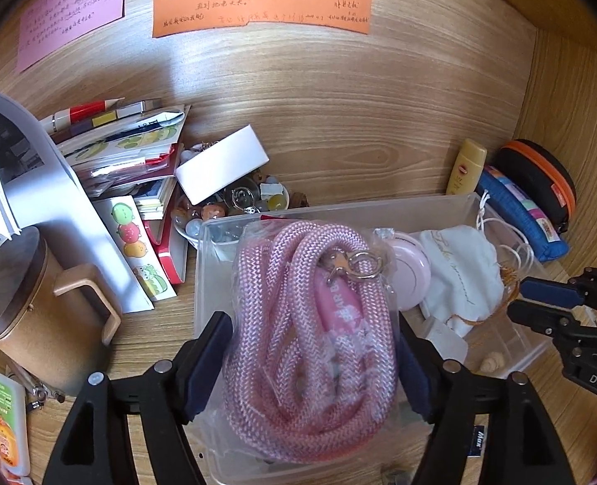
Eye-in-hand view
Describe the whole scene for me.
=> A robot gripper with dark jaws is over a clear plastic bin on a wooden surface, with a coiled pink rope in clear wrapping between the jaws. Books, pens, a brown mug and a small white box are to the left, and a yellow bottle and zipped cases are to the right. Pink and orange notes with handwriting are stuck to the wooden panel behind.
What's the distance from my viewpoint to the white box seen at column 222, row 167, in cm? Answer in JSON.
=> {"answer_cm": 18.7}
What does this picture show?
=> It shows a gripper at a wrapped, coiled pink rope above a clear bin, on a cluttered wooden surface.
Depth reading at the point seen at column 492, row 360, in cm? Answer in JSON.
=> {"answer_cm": 15.6}
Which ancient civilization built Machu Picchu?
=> Machu Picchu was built by the Inca in the 15th century.
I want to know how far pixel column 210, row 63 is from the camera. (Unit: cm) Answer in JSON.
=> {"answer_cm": 18.5}
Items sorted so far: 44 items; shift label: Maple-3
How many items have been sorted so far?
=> 44 items
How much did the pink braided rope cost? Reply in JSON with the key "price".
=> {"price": "can't tell from the photo"}
